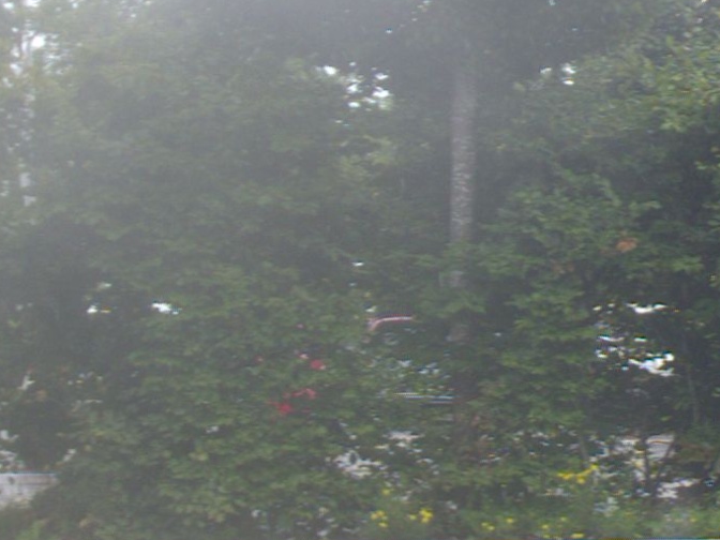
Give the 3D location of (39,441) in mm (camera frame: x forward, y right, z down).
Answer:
(18697, -1627, 867)

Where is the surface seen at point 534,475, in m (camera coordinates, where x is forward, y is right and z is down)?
(17.47, 0.83, 0.97)

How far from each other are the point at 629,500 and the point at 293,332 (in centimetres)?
179

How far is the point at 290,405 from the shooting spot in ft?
57.6

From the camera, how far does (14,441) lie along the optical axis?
728 inches

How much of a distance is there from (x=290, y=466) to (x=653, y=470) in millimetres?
1826

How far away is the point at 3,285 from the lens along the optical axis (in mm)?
17899

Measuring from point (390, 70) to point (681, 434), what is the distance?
2373 mm

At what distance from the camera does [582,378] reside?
690 inches

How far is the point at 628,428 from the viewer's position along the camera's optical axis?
18.1 metres

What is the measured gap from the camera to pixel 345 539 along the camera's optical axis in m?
17.9

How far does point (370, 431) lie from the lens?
60.6 feet

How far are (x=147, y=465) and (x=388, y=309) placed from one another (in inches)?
54.3

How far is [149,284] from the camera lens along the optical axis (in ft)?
57.5

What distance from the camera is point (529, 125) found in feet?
60.0

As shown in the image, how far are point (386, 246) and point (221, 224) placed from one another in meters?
0.96

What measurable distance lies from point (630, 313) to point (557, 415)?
122cm

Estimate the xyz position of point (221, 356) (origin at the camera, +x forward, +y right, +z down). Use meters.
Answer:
(17.53, -0.66, 0.41)
